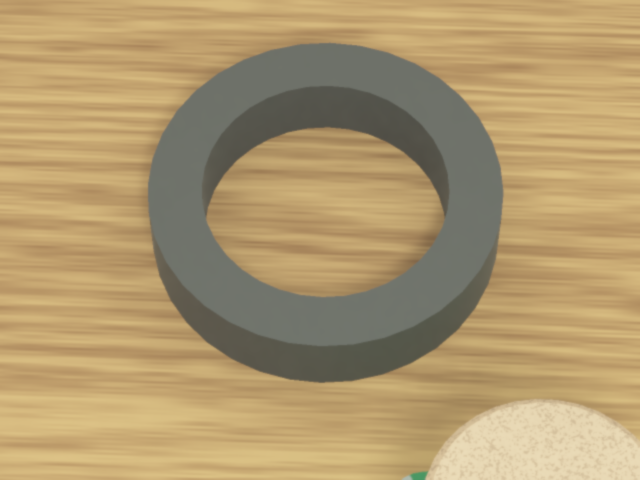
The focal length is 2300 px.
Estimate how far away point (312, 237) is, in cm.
72.4
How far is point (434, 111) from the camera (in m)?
0.72
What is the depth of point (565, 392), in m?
0.70
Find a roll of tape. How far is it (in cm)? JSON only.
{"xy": [338, 101], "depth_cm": 73.1}
